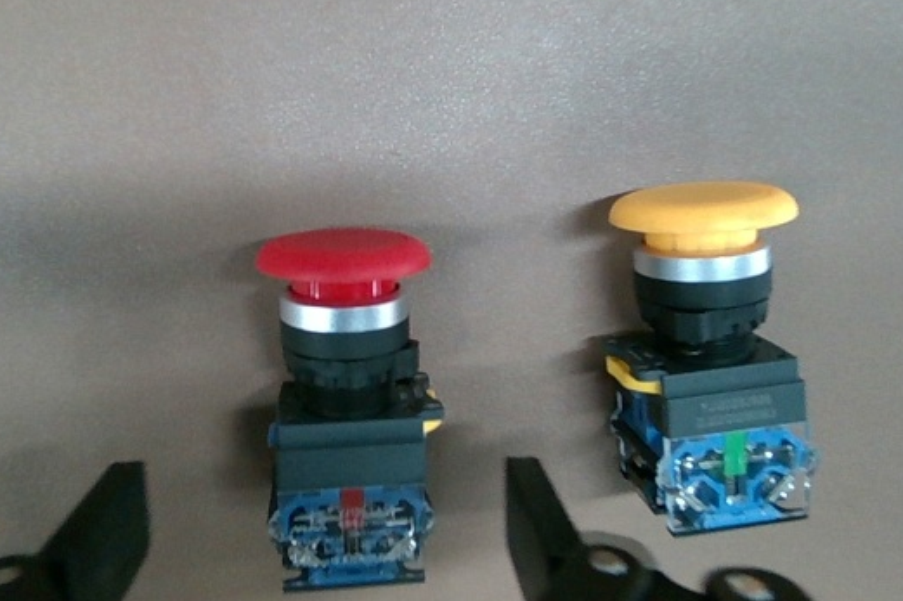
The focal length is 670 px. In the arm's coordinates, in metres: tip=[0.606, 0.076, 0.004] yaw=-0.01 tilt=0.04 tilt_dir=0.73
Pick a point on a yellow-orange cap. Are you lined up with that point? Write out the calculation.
Yellow-orange cap: pixel (704, 208)
Going straight down, the gripper lands at: (325, 477)
Offset right in the picture ~ 0.084 m
Offset up in the picture ~ 0.066 m
Picture right, in the arm's axes = (cos(yaw), sin(yaw)) = (cos(-0.01), sin(-0.01)) = (1.000, -0.010)
Picture up, in the arm's axes = (-sin(yaw), cos(yaw)) = (0.010, 1.000)
Move = offset right * picture right + offset up * picture up = 0.084 * (1.000, -0.010) + 0.066 * (0.010, 1.000) = (0.085, 0.065) m
New position = tip + move = (0.606, 0.076) + (0.085, 0.065) = (0.691, 0.141) m
Distance to move = sqrt(0.085**2 + 0.065**2) = 0.107 m
Lined up (within 0.02 m)? 0.107 >= 0.02, so no
